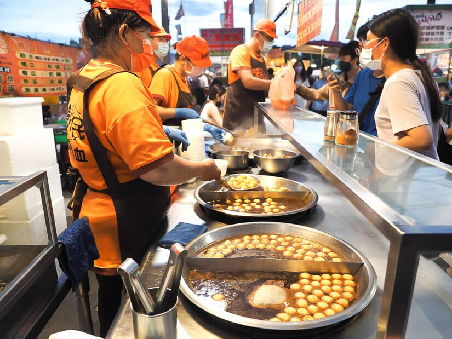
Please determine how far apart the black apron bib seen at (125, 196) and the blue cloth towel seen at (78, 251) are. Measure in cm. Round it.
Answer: 30 centimeters
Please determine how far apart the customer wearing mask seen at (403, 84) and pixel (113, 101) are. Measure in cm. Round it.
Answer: 127 centimeters
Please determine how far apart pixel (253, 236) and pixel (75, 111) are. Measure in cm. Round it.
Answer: 78 centimeters
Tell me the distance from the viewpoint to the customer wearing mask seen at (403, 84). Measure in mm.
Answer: 1807 millimeters
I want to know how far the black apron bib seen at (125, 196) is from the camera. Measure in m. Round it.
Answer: 1.51 meters
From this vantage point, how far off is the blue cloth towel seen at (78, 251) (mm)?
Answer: 1280 millimeters
